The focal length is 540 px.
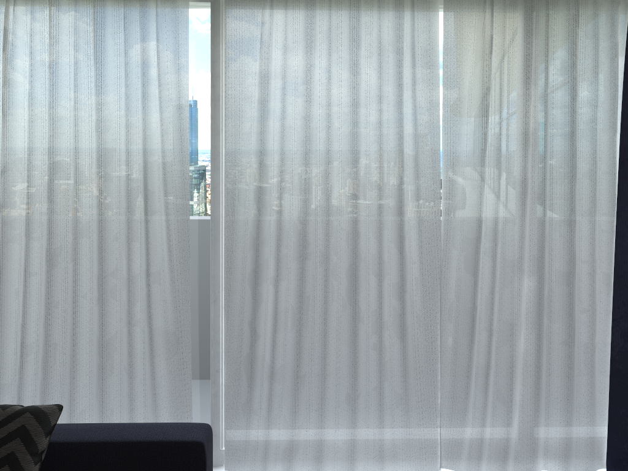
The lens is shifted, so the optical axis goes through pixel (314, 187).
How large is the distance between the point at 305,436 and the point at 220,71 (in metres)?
1.96

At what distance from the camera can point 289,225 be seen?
111 inches

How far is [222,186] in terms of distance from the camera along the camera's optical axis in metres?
2.89

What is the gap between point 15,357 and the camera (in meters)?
2.82

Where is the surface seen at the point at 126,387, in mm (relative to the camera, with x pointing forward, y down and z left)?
(2816, 1040, 974)

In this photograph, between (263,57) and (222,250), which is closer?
(263,57)

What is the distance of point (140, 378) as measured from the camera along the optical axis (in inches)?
112

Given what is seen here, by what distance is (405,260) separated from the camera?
2.75m

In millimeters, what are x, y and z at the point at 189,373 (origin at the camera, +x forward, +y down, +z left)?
(2822, 972, 650)

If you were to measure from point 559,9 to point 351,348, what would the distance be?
6.74 ft

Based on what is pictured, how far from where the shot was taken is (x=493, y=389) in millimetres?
2855

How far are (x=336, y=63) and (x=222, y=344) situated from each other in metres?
1.61

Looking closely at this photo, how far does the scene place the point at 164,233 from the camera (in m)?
2.82

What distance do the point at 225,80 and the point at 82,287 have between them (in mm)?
1303

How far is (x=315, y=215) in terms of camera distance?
2795 millimetres

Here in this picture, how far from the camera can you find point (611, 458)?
2872 mm

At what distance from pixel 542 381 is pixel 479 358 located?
342mm

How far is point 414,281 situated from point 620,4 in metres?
1.76

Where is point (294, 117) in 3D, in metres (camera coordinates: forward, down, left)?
(2.80, -0.36, 0.10)
